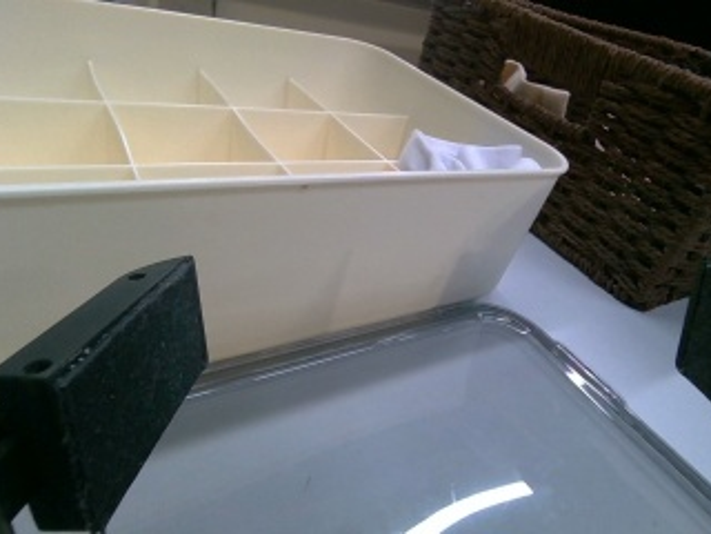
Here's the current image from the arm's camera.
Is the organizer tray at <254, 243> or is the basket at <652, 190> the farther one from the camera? The basket
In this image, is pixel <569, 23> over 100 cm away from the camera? No
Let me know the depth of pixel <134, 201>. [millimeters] 120 mm
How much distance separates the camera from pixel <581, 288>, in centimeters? 27.6 cm
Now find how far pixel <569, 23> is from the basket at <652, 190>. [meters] 0.276 m
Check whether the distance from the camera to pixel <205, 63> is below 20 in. Yes
